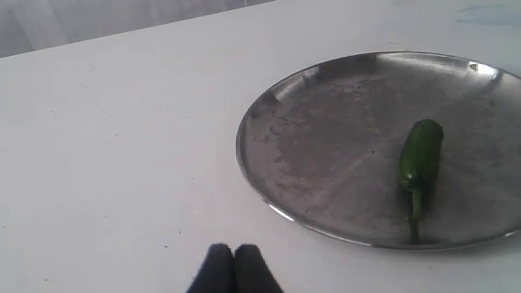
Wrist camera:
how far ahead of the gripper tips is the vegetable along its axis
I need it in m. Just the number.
0.196
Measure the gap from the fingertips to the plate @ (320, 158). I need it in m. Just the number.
0.265
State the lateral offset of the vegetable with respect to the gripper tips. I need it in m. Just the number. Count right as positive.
0.133
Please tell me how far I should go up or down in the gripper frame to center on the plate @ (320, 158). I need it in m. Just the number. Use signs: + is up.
-0.060
